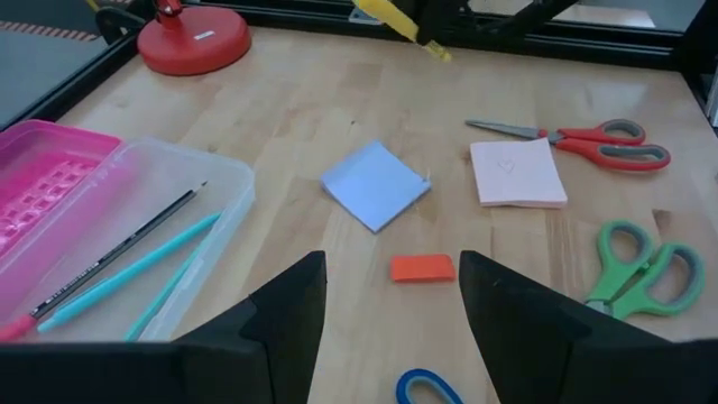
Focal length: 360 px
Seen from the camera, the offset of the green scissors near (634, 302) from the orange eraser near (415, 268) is 16 cm to the right, 2 cm down and 2 cm back.
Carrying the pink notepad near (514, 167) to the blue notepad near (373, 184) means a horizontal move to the left in the frame.
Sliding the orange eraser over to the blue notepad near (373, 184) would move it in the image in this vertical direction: up.
